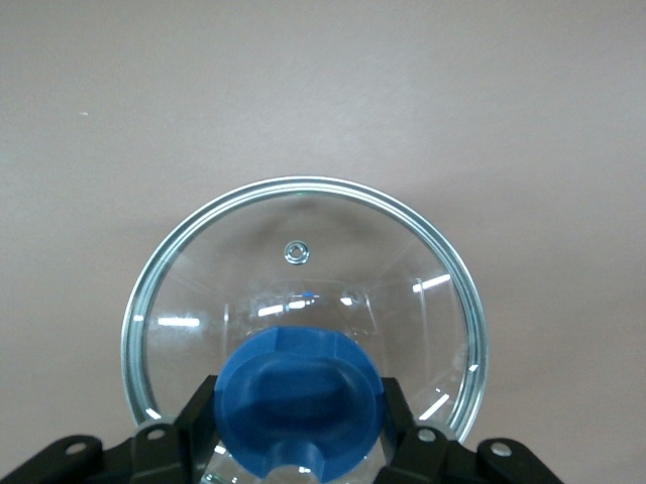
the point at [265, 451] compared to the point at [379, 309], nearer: the point at [265, 451]
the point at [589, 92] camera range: 27.1 centimetres
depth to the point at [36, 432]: 31.6 centimetres
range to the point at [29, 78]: 26.7 centimetres
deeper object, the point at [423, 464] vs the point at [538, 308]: the point at [538, 308]
